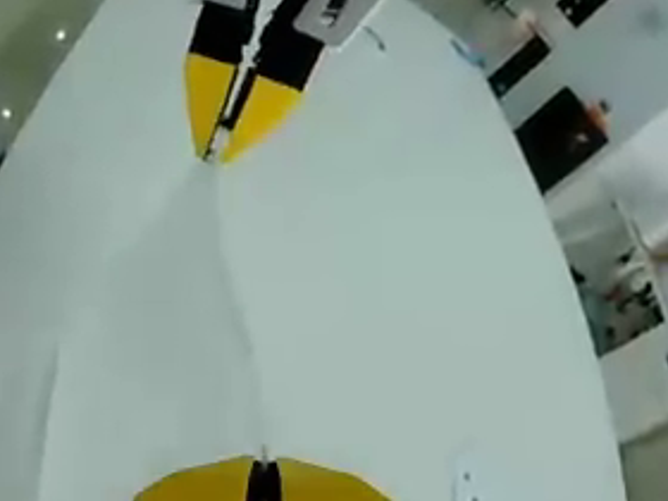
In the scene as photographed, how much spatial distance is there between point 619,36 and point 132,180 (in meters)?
3.222

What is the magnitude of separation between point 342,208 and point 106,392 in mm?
419

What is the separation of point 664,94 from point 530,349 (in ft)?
7.398

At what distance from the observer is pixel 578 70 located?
283.8 cm

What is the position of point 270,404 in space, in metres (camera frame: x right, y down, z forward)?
(-0.056, 0.145, 0.455)

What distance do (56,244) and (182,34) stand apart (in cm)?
42.8

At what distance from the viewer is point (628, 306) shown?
3800 millimetres

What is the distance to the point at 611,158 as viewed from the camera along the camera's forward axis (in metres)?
2.443

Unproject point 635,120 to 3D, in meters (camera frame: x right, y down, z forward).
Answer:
(1.689, -0.668, 2.351)

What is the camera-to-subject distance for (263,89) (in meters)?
0.194

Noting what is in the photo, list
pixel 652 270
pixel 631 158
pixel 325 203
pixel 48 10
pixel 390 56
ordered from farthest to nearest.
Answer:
pixel 631 158, pixel 652 270, pixel 48 10, pixel 390 56, pixel 325 203

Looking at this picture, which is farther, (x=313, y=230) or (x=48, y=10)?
(x=48, y=10)

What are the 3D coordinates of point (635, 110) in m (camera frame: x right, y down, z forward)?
(1.711, -0.728, 2.366)

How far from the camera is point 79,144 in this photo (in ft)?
1.495

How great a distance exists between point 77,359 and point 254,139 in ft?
0.859

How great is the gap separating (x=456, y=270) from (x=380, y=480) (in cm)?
40.7

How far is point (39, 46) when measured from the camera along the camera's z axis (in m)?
1.742

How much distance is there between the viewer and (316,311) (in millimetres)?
558

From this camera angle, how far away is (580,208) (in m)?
2.680

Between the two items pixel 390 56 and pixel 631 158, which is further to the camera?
pixel 631 158

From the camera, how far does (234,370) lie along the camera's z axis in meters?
0.449

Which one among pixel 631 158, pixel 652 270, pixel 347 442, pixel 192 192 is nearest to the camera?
pixel 347 442
